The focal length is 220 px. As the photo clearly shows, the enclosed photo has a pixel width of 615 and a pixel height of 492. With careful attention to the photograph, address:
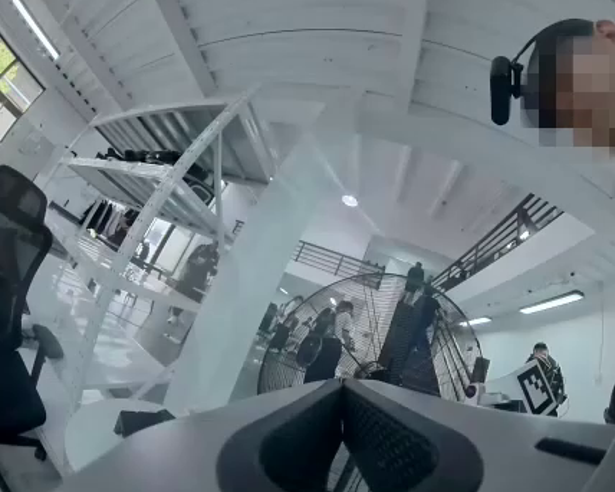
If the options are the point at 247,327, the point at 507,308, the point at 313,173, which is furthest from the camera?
the point at 507,308

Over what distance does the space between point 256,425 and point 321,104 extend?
6.280ft

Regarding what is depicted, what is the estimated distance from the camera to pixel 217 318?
3.090 ft

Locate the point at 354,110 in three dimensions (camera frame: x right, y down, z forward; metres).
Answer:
(0.313, -1.001, 1.451)

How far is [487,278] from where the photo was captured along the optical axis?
102.02 inches

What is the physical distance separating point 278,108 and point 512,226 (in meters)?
3.632

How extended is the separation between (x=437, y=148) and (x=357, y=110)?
660mm

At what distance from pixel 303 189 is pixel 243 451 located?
3.876 feet

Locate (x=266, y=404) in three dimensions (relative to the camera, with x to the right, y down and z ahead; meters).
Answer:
(-0.018, 0.063, 0.074)

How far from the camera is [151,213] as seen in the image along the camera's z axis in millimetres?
673

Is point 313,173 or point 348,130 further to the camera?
point 348,130

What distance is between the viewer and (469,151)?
1283 millimetres

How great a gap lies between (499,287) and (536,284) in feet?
1.738

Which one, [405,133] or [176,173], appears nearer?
[176,173]

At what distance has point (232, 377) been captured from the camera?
0.972m

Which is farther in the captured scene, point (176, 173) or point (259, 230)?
point (259, 230)

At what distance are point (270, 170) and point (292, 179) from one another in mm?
173

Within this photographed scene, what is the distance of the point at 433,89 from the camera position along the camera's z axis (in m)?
1.233

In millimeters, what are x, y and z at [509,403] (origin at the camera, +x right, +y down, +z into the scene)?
(213, 166, 136)

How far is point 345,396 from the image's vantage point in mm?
89

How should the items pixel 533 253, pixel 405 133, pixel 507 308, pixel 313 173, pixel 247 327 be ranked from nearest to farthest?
pixel 247 327, pixel 313 173, pixel 405 133, pixel 533 253, pixel 507 308

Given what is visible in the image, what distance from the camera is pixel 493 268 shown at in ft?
8.335

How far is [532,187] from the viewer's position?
112.8 centimetres
